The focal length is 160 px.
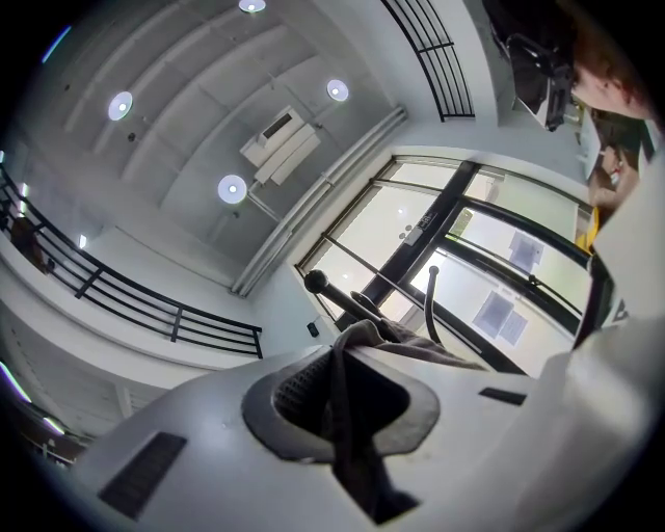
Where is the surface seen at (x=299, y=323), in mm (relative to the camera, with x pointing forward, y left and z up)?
(2161, 510, -835)

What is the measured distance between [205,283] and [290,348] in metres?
2.171

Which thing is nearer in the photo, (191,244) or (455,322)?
(455,322)

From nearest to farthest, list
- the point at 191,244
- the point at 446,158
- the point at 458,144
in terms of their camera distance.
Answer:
the point at 458,144, the point at 446,158, the point at 191,244

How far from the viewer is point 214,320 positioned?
202.3 centimetres

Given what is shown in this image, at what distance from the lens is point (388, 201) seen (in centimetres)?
281.2

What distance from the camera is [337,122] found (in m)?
3.272

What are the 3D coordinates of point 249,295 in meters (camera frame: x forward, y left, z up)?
(3.257, 1.919, -0.670)

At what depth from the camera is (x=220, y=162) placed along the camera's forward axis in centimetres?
264.9

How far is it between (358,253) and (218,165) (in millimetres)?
3594

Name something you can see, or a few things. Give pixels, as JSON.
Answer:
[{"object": "cap", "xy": [537, 29]}]

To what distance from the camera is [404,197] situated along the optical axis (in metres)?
2.594

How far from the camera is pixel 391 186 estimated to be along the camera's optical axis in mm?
2866

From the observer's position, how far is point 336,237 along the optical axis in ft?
10.498

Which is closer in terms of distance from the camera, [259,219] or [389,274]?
[389,274]

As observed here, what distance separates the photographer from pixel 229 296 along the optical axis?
284.6cm

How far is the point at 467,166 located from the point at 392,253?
209.5 centimetres

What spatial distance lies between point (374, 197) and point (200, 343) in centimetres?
387.3
